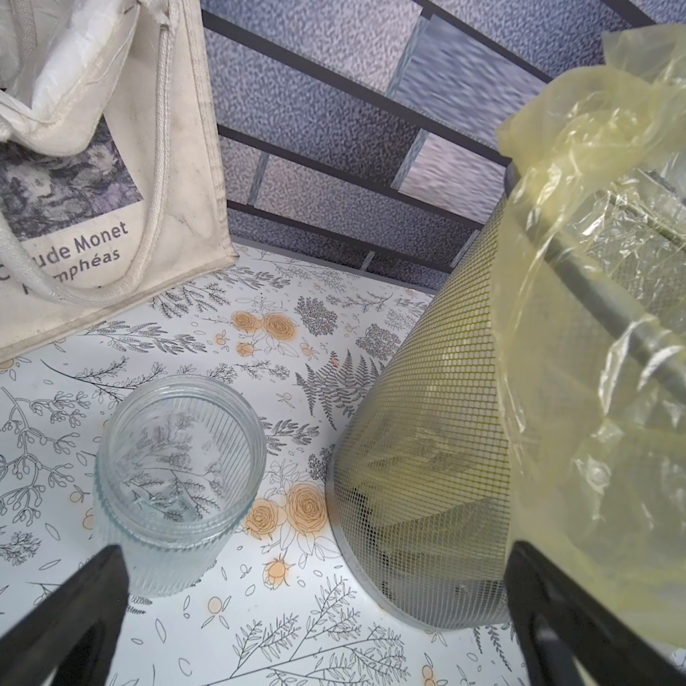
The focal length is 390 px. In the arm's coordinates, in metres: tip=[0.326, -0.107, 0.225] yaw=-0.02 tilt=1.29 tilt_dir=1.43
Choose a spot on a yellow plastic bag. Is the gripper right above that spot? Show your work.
Yellow plastic bag: at (677, 413)
Going straight down, the gripper lands at: (178, 677)
Gap right in the picture ≈ 0.101 m
Gap up in the picture ≈ 0.036 m
Picture right, in the arm's axes = (cos(yaw), sin(yaw)) = (cos(-0.02), sin(-0.02)) = (1.000, -0.020)
Picture up, in the arm's axes = (-sin(yaw), cos(yaw)) = (0.020, 1.000)
Move = gap right × picture right + gap up × picture up = 0.101 × (1.000, -0.020) + 0.036 × (0.020, 1.000) = (0.102, 0.034) m
New position = tip + move = (0.326, -0.107) + (0.102, 0.034) = (0.428, -0.073) m
Length of the move = √(0.102² + 0.034²) = 0.108 m
Lined up (within 0.02 m)? 0.108 ≥ 0.02, so no
